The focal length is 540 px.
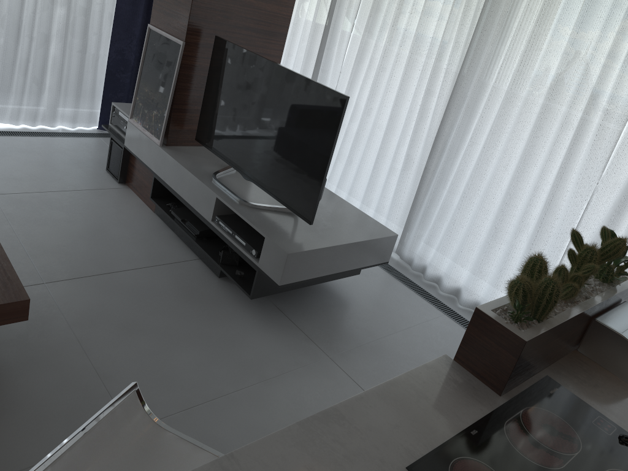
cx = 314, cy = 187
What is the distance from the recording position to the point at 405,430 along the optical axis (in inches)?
54.5

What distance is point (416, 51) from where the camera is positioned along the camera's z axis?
12.8 feet

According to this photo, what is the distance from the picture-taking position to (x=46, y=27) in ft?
14.4

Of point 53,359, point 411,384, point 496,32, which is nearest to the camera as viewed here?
point 411,384

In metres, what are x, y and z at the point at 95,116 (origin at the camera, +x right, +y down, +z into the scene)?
(-2.03, -0.66, 5.02)

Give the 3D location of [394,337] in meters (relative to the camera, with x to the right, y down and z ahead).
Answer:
(0.46, 0.87, 3.15)

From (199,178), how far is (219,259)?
0.50 meters

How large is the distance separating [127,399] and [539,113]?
9.14 feet

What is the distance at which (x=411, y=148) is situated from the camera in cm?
397

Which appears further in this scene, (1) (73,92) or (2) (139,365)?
(1) (73,92)

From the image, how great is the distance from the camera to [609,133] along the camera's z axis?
300 cm

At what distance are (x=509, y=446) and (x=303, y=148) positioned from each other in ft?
5.83

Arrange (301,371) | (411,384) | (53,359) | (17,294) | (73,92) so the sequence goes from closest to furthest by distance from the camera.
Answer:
(411,384)
(17,294)
(53,359)
(301,371)
(73,92)

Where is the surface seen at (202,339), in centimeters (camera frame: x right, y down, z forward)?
(-56, 76, 269)

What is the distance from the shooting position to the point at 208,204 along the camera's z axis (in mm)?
3173

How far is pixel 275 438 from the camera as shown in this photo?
125 centimetres

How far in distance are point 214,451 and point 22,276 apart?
1926 millimetres

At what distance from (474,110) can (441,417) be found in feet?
8.24

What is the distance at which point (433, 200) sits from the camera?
151 inches

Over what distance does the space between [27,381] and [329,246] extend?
149 centimetres

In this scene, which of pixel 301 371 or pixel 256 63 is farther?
pixel 256 63

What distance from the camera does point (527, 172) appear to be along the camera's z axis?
3.34 m

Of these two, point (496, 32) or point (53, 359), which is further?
point (496, 32)
